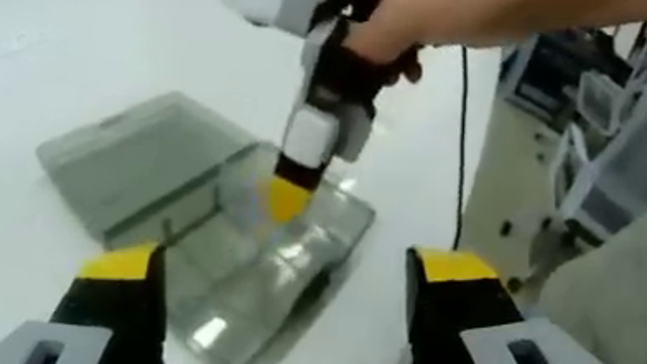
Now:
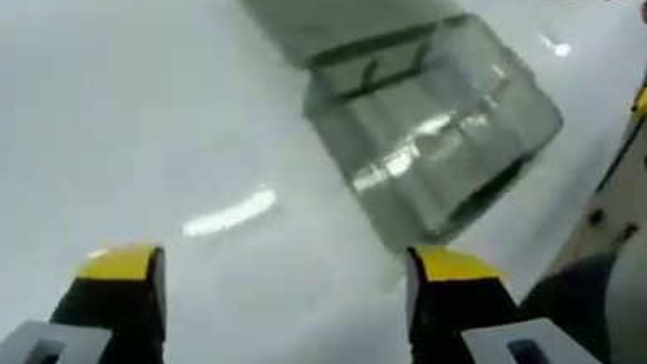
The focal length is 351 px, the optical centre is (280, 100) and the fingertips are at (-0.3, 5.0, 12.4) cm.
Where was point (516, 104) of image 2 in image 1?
[323, 212]
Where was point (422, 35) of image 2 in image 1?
[209, 179]
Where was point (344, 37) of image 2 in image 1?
[137, 201]
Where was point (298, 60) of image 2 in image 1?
[97, 232]
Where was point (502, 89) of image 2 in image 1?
[307, 203]
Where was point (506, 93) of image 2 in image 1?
[311, 205]
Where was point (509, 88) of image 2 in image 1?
[314, 199]
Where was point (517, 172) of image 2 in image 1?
[329, 278]
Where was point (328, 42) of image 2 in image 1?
[122, 209]
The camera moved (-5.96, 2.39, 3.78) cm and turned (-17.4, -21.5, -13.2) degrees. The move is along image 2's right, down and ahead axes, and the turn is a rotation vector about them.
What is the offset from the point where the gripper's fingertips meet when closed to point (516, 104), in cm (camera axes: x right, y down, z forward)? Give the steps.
Match in image 1: (323, 212)
Lens distortion: too large to triangulate
Depth ≈ 23.3 cm
Right of the camera ≈ 18.7 cm
Down from the camera ≈ 0.4 cm
Offset = (right, down, depth) - fingertips = (18.7, 0.4, 23.3) - (-0.3, 5.0, 12.4) = (19.0, -4.6, 10.9) cm
Between the fingers? no
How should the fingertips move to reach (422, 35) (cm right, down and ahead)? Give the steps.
Match in image 1: (209, 179)
Lens distortion: too large to triangulate
Depth ≈ 23.4 cm
Right of the camera ≈ 10.1 cm
Down from the camera ≈ -4.6 cm
Offset = (right, down, depth) - fingertips = (10.1, -4.6, 23.4) - (-0.3, 5.0, 12.4) = (10.4, -9.6, 11.0) cm
Between the fingers? no
